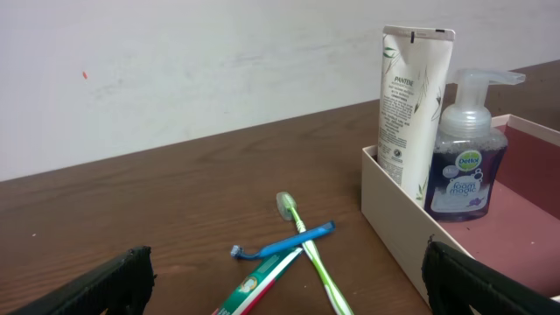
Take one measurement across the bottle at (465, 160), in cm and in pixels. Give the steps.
Real span ≈ 16.3 cm
Opposite edges: (450, 220), (490, 71)
Span in the image = √((490 − 450)² + (220 − 71)²) = 154 px
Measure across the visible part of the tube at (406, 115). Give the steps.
Real span ≈ 5.3 cm
Opposite edges: (379, 113), (439, 118)
Span in the image = √((439 − 379)² + (118 − 113)²) = 60 px
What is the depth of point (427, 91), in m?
0.22
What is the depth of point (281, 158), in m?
0.50
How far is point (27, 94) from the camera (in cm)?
50.9
